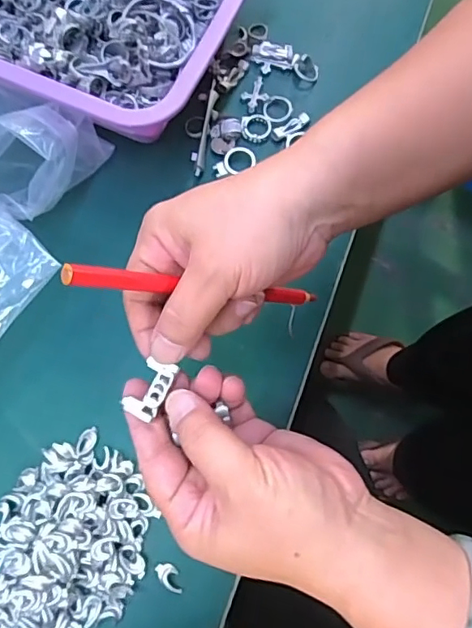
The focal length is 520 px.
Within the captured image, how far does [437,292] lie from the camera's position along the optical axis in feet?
3.998

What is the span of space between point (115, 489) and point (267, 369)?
0.448ft

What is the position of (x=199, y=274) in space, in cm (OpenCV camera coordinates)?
(-1.6, -1.8, 22.7)

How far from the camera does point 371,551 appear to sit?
8.95 inches

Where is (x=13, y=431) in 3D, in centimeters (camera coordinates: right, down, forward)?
(-15.7, 8.2, 37.2)

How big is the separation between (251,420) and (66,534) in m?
0.148

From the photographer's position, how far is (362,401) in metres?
1.062

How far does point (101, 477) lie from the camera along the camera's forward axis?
1.160 ft

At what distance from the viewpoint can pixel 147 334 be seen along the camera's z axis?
0.836ft

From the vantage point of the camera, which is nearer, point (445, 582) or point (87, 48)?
point (445, 582)

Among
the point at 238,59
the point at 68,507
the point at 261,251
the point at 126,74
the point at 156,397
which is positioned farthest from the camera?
the point at 238,59

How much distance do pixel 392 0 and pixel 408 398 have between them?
0.724 meters

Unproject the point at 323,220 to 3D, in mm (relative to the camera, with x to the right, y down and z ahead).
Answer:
(41, -44, 243)

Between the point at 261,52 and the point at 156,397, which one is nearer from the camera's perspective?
the point at 156,397

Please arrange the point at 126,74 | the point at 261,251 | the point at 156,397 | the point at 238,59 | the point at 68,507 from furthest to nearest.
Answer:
the point at 238,59, the point at 126,74, the point at 68,507, the point at 156,397, the point at 261,251

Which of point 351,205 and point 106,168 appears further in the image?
point 106,168

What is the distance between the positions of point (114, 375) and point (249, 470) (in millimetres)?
185

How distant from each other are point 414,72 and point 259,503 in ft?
0.675

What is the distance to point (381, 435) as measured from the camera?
3.448 feet

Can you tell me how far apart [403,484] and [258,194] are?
0.905m

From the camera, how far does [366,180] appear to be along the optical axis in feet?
0.781

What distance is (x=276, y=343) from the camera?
409 millimetres

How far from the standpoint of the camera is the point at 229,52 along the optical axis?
17.37 inches
